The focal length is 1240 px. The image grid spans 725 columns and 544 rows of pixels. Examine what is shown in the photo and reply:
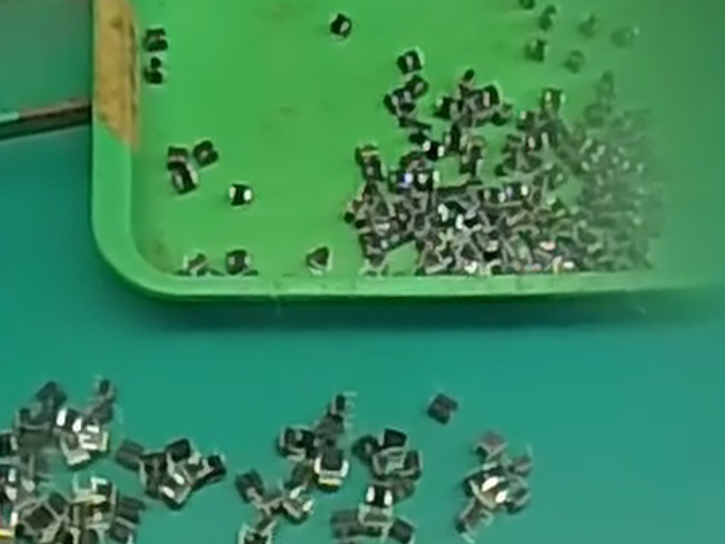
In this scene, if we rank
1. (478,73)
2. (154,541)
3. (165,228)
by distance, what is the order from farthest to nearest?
(478,73)
(165,228)
(154,541)

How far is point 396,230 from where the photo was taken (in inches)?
14.14

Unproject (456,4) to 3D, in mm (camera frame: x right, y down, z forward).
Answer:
(30, -87, 410)

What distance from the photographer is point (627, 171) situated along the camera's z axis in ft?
1.26

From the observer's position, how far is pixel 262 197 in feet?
1.19

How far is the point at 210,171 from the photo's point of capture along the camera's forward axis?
36.4 cm

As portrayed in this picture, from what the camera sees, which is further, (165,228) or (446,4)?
(446,4)

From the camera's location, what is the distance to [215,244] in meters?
0.35

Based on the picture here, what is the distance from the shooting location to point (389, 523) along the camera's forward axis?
0.31 meters

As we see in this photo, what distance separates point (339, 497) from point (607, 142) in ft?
0.48

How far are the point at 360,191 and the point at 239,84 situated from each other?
53mm

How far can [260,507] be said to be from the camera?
306 mm

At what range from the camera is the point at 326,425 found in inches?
12.69

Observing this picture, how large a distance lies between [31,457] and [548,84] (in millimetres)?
199

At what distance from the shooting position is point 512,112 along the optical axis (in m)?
0.39

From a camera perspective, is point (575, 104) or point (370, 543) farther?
point (575, 104)

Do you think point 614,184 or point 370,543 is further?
point 614,184

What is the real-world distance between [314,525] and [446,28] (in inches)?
6.91

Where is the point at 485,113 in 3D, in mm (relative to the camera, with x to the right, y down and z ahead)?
(37, -48, 384)

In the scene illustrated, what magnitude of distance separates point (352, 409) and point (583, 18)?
168 mm

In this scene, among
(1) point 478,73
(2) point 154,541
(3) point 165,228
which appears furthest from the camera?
(1) point 478,73

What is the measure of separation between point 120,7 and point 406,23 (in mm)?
93

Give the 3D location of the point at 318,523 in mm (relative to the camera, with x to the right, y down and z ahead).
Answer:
(-11, 63, 306)
